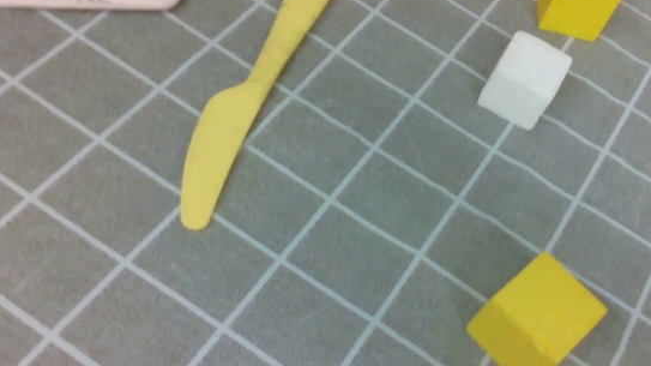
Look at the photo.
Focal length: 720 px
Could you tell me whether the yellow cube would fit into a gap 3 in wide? Yes
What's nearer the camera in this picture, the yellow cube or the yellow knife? The yellow cube
